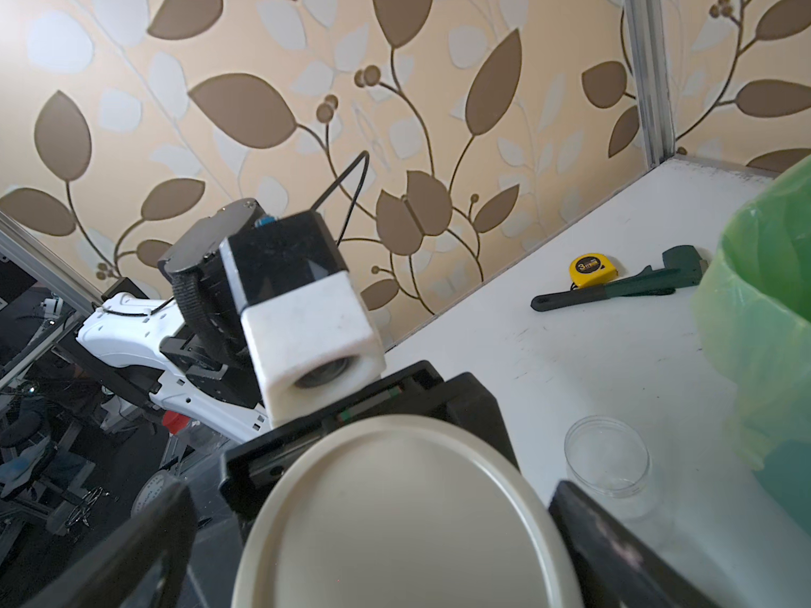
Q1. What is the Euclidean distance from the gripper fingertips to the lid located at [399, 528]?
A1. It's 1.0 centimeters.

